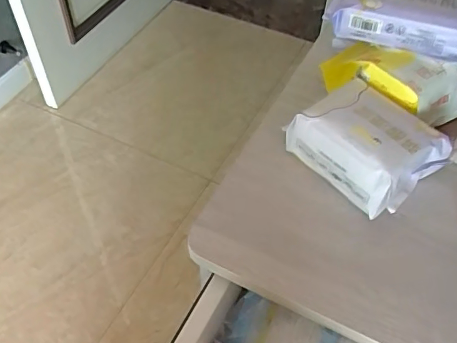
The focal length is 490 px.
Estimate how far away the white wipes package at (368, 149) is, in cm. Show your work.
Opposite edges: (297, 114), (404, 201)
Physical size ≈ 12.8 cm
Size in pixels = √((404 − 297)² + (201 − 114)²) = 138 px
Depth = focal length × physical size / size in pixels = 490 × 12.8 / 138 = 45.4 cm
